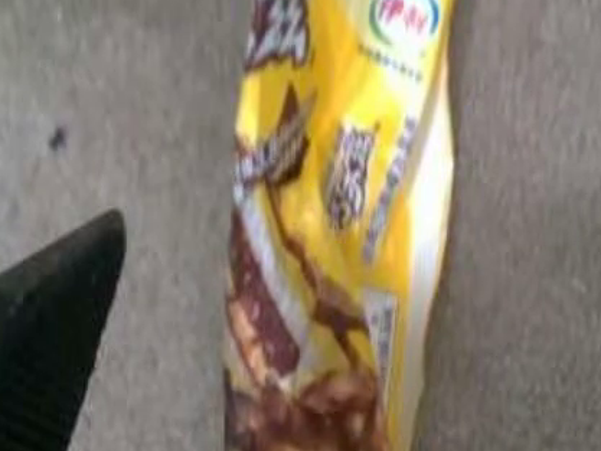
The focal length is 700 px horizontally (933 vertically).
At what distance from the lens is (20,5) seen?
24.9 cm

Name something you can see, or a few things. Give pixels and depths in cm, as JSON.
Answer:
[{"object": "yellow snack wrapper", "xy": [332, 247], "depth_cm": 20.7}]

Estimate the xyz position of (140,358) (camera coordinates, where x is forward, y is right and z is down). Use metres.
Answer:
(0.240, -0.052, 0.033)

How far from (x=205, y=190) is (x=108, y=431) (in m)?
0.067

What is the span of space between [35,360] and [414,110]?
14.8 centimetres

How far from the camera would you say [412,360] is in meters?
0.217

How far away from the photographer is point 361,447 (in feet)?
0.641

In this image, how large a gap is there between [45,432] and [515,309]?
0.550 ft

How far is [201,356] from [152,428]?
0.023 m

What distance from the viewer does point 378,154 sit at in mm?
221

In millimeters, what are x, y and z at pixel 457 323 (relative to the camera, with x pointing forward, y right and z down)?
(231, 52, 24)

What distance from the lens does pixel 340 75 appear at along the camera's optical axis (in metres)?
0.220

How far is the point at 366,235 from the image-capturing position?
219 mm

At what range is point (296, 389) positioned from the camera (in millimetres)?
195

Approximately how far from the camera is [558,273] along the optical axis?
0.229 meters
